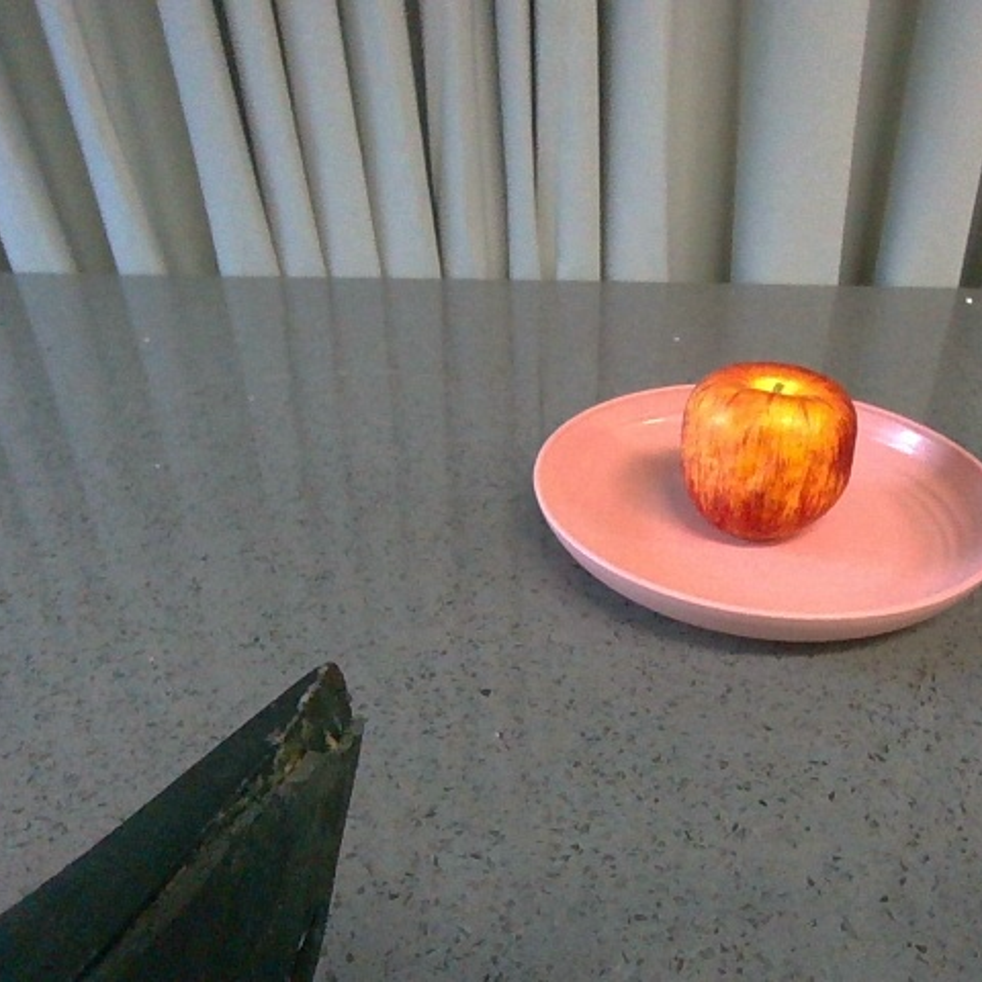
How much do the fingers need to go left or right to get in line with the apple? [mm] Answer: Right: 50 millimeters
Suppose you drive the end effector forward by 100 millimeters. Would you still come up short of the apple? True or false? Answer: True
What's the straight-line gap from fingertip to the plate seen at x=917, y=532? [mm] Answer: 271 millimeters
